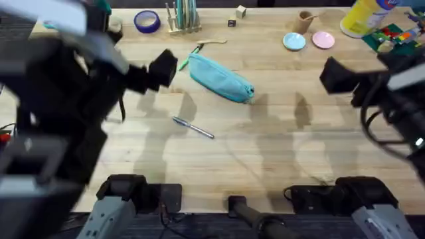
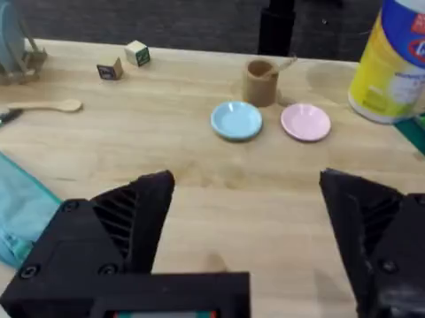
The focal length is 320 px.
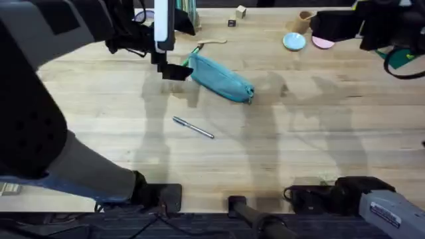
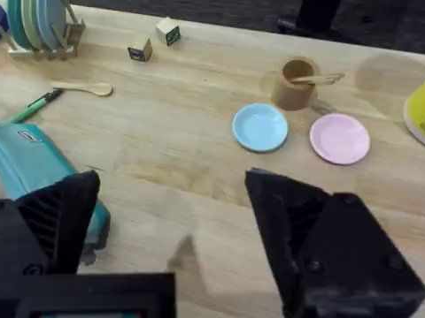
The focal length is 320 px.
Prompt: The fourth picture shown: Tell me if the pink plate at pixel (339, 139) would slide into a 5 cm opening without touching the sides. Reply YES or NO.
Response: NO

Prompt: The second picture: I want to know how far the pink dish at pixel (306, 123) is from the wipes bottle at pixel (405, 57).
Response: about 16.5 cm

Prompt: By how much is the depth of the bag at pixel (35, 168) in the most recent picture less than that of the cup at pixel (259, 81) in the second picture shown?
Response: 8.7 cm

